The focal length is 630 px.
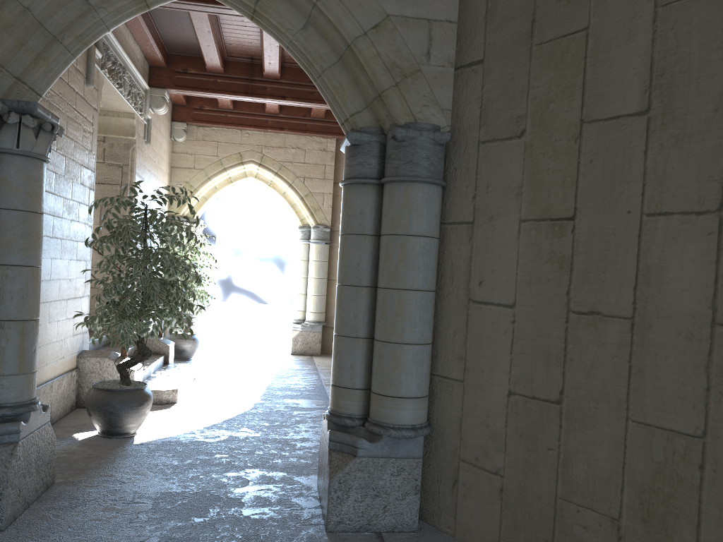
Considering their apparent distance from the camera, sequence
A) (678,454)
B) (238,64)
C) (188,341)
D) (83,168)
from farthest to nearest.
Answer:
(188,341)
(238,64)
(83,168)
(678,454)

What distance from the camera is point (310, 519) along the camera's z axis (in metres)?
2.80

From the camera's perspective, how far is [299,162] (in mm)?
8347

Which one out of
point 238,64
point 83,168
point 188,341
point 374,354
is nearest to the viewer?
point 374,354

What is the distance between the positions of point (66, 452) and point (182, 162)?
5.33 meters

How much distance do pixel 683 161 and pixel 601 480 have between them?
1.08 m

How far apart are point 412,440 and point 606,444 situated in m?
0.85

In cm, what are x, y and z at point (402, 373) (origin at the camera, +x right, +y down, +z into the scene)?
(17, 32, 268)

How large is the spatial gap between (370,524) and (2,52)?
8.07 feet

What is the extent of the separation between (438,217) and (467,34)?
81 centimetres

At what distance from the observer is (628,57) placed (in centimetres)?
211

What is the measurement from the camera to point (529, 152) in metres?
2.43

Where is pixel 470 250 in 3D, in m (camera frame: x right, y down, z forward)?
(0.47, -0.21, 2.67)

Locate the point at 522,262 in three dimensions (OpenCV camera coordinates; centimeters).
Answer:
(63, -15, 245)

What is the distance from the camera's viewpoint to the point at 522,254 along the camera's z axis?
2443 mm

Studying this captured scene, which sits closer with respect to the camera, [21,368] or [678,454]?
[678,454]

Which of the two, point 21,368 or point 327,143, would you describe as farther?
point 327,143

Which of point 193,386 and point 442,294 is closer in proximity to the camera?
point 442,294

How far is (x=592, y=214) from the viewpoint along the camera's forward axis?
2200mm

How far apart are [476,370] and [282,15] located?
175 cm

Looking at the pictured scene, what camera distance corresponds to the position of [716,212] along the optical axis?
1.87 m

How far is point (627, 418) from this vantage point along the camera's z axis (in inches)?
81.7

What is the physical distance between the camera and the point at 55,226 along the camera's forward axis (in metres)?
4.02
